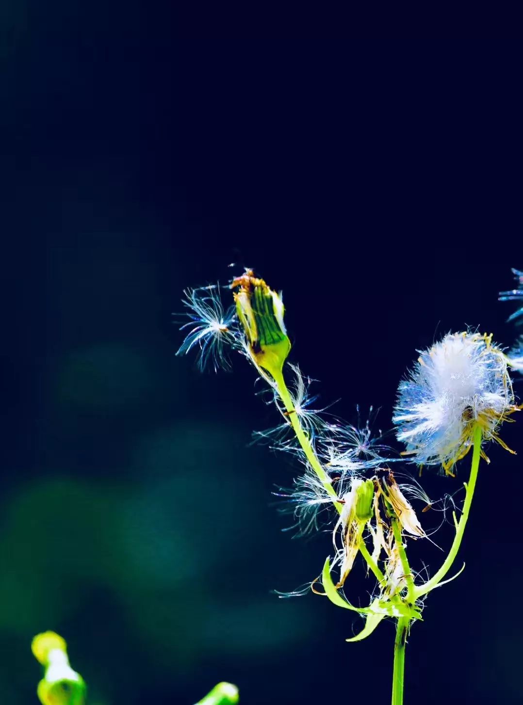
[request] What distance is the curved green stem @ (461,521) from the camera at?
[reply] 91 millimeters.
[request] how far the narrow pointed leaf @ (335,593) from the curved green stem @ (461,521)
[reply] 12 millimeters.
